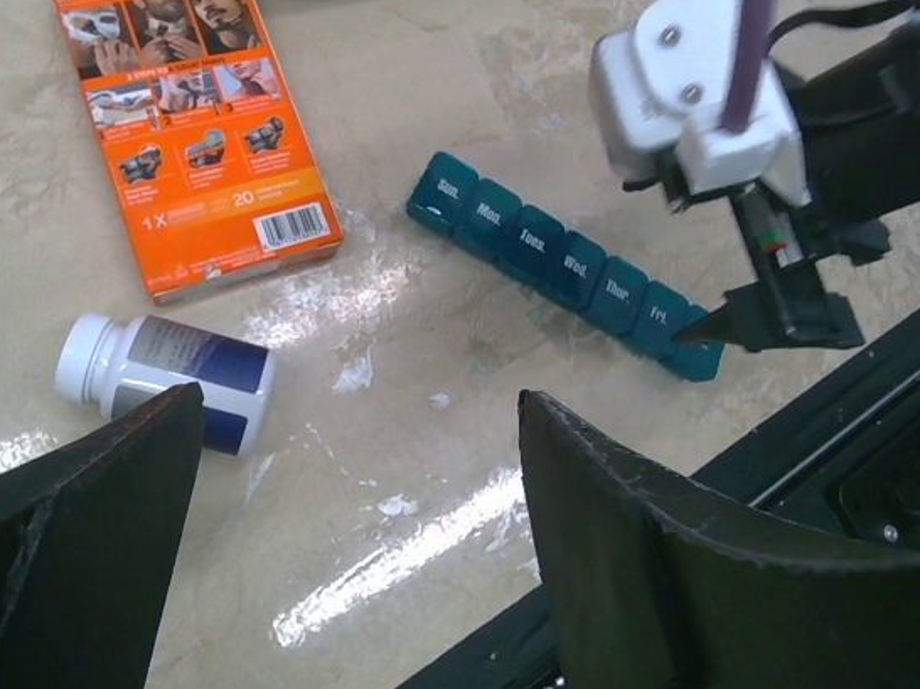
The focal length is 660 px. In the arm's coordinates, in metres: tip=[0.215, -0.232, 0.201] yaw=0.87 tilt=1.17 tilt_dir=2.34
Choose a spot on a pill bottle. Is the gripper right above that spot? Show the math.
Pill bottle: pixel (117, 366)
Where the gripper would land: (286, 459)
Gap right in the image ≈ -0.075 m
Gap up in the image ≈ 0.032 m
Image right, in the arm's axes = (cos(yaw), sin(yaw)) = (cos(0.87), sin(0.87)) = (0.645, 0.764)
Image up, in the arm's axes = (-sin(yaw), cos(yaw)) = (-0.764, 0.645)
Move = gap right · image right + gap up · image up = -0.075 · (0.645, 0.764) + 0.032 · (-0.764, 0.645) = (-0.073, -0.037) m
Goal = tip + move = (0.215, -0.232) + (-0.073, -0.037) = (0.142, -0.269) m
Distance to move = √((-0.073)² + (-0.037)²) = 0.082 m
Lined up (within 0.02 m)? 0.082 ≥ 0.02, so no
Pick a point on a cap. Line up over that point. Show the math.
Cap: pixel (78, 349)
Where the gripper would land: (286, 459)
Gap right in the image ≈ -0.092 m
Gap up in the image ≈ 0.039 m
Image right, in the arm's axes = (cos(yaw), sin(yaw)) = (cos(0.87), sin(0.87)) = (0.645, 0.764)
Image up, in the arm's axes = (-sin(yaw), cos(yaw)) = (-0.764, 0.645)
Move = gap right · image right + gap up · image up = -0.092 · (0.645, 0.764) + 0.039 · (-0.764, 0.645) = (-0.089, -0.045) m
Goal = tip + move = (0.215, -0.232) + (-0.089, -0.045) = (0.126, -0.277) m
Distance to move = √((-0.089)² + (-0.045)²) = 0.100 m
Lined up already (within 0.02 m)? 0.100 ≥ 0.02, so no
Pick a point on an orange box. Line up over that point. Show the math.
Orange box: pixel (221, 192)
Where the gripper would land: (286, 459)
Gap right in the image ≈ -0.040 m
Gap up in the image ≈ 0.125 m
Image right, in the arm's axes = (cos(yaw), sin(yaw)) = (cos(0.87), sin(0.87)) = (0.645, 0.764)
Image up, in the arm's axes = (-sin(yaw), cos(yaw)) = (-0.764, 0.645)
Move = gap right · image right + gap up · image up = -0.040 · (0.645, 0.764) + 0.125 · (-0.764, 0.645) = (-0.121, 0.050) m
Goal = tip + move = (0.215, -0.232) + (-0.121, 0.050) = (0.094, -0.182) m
Distance to move = √((-0.121)² + 0.050²) = 0.131 m
Lined up already (within 0.02 m)? 0.131 ≥ 0.02, so no
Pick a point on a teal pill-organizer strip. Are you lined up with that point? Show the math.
Teal pill-organizer strip: pixel (460, 204)
Where the gripper would land: (286, 459)
Gap right in the image ≈ 0.086 m
Gap up in the image ≈ 0.134 m
Image right, in the arm's axes = (cos(yaw), sin(yaw)) = (cos(0.87), sin(0.87)) = (0.645, 0.764)
Image up, in the arm's axes = (-sin(yaw), cos(yaw)) = (-0.764, 0.645)
Move = gap right · image right + gap up · image up = 0.086 · (0.645, 0.764) + 0.134 · (-0.764, 0.645) = (-0.047, 0.152) m
Goal = tip + move = (0.215, -0.232) + (-0.047, 0.152) = (0.168, -0.080) m
Distance to move = √((-0.047)² + 0.152²) = 0.159 m
Lined up (within 0.02 m)? 0.159 ≥ 0.02, so no
